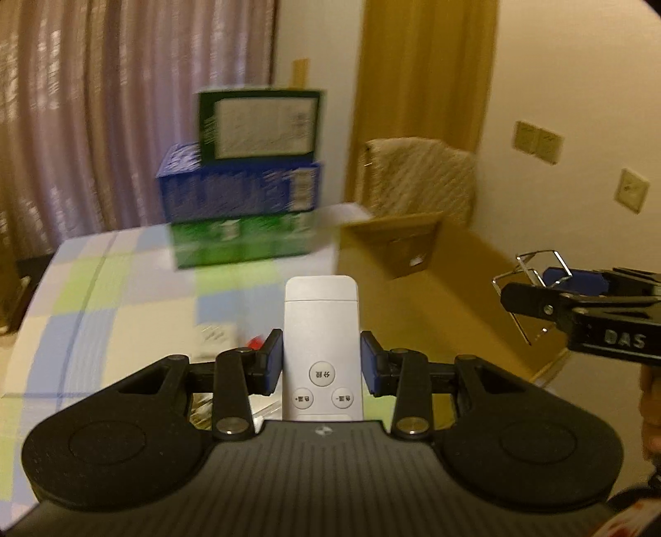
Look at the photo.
[request] So how far away from us is pixel (128, 180) in this picture? Tell me briefly.
[reply] I'd estimate 48 inches.
[request] Report the depth value at pixel (406, 410). Tell me briefly.
[reply] Pixel (406, 410) sits about 3 inches away.
[request] Say which is more distant from the camera: pixel (458, 15) or pixel (105, 177). Tell me briefly.
[reply] The farther one is pixel (105, 177).
[request] Depth reading at pixel (574, 133)? Tell me briefly.
[reply] Somewhere near 23 inches.
[request] Is pixel (538, 175) or pixel (181, 74) the nearer one? Tell me briefly.
[reply] That's pixel (538, 175).
[request] If I drew a straight line from pixel (181, 74) to pixel (406, 410), how long would it be? Tell me briefly.
[reply] Around 59 inches, point to point.
